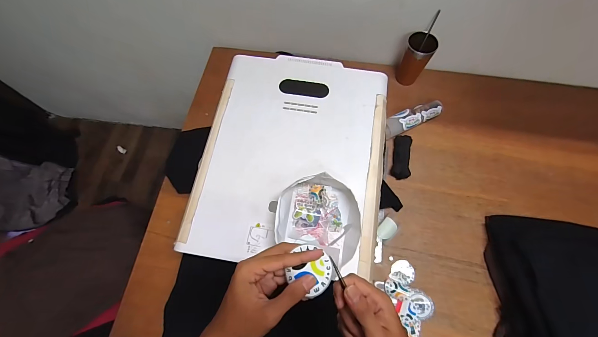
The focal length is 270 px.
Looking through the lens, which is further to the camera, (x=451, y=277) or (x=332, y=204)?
(x=451, y=277)

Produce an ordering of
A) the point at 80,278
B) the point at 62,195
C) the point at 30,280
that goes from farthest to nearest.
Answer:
the point at 62,195
the point at 80,278
the point at 30,280

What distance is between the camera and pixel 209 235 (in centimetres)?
55.8

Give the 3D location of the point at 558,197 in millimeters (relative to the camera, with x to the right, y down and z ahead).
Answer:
(724, 80, 758)

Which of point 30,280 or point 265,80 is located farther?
point 30,280

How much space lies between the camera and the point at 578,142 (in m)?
0.796

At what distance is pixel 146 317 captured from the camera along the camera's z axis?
25.51 inches

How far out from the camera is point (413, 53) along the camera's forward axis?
2.520 feet

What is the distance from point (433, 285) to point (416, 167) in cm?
31.0

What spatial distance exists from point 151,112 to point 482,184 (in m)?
1.844

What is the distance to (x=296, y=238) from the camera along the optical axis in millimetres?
536

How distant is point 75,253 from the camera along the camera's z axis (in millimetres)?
1051

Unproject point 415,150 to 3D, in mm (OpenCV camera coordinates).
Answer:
(339, -53, 794)

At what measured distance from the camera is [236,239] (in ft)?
1.804

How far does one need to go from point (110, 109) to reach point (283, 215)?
69.82 inches

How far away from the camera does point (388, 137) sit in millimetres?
775

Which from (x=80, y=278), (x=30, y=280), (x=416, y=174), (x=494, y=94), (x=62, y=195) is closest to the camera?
(x=416, y=174)

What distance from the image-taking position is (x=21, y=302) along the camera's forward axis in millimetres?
970

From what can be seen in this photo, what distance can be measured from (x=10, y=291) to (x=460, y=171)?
1.512 metres

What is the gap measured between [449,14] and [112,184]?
1.807 meters

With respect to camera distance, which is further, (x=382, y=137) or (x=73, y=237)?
(x=73, y=237)

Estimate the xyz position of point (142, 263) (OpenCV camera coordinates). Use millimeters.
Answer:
(-390, 237, 677)

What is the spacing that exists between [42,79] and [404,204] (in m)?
2.193
